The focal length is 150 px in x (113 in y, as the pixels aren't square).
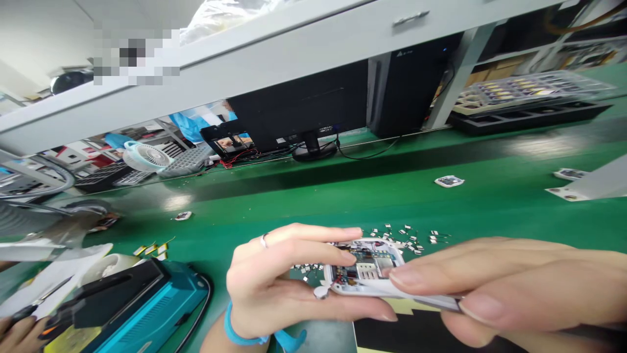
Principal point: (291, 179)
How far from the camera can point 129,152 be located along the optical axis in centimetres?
76.8

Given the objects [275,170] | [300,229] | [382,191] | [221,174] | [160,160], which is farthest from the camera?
[160,160]

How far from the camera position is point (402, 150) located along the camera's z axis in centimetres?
52.9

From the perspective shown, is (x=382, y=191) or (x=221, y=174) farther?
(x=221, y=174)

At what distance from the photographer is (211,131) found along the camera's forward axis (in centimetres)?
65.8

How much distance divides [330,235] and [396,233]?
0.303m

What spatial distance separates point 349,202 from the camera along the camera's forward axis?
405 mm

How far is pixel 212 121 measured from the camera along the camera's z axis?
1218mm

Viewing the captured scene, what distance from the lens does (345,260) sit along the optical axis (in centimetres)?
8.4

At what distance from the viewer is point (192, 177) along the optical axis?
0.783 metres

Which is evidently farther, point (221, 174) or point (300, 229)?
point (221, 174)

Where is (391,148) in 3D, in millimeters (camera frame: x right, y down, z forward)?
(360, -147, 548)

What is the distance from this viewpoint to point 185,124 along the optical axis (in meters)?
1.181

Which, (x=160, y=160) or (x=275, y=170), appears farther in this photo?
(x=160, y=160)

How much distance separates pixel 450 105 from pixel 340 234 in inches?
29.52

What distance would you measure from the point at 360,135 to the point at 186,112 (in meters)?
1.275

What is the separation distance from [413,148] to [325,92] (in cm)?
38.7

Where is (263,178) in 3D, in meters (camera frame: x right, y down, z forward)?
(-0.118, -0.004, 0.630)

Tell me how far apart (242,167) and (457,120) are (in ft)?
2.903

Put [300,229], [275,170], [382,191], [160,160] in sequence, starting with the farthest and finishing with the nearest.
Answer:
[160,160] > [275,170] > [382,191] > [300,229]

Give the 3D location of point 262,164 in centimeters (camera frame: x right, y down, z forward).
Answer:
(-13.2, -8.9, 69.6)

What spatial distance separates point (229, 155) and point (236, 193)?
28.1 centimetres

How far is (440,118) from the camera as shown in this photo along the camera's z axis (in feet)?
1.781
